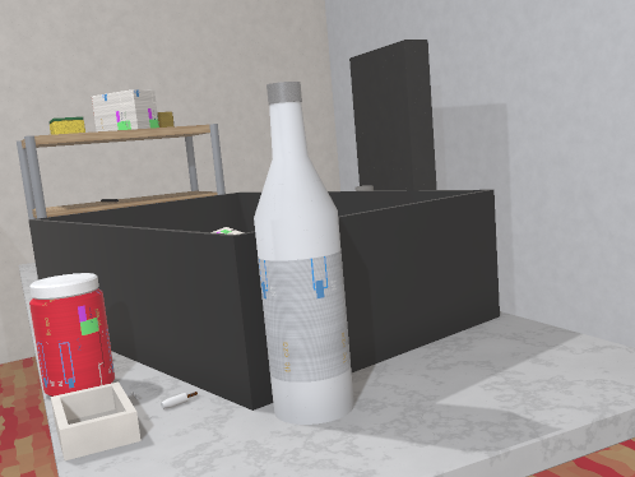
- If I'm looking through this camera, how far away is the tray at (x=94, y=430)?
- around 583 mm
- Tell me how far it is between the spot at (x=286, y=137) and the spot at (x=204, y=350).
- around 250 mm
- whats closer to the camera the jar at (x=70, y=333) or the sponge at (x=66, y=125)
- the jar
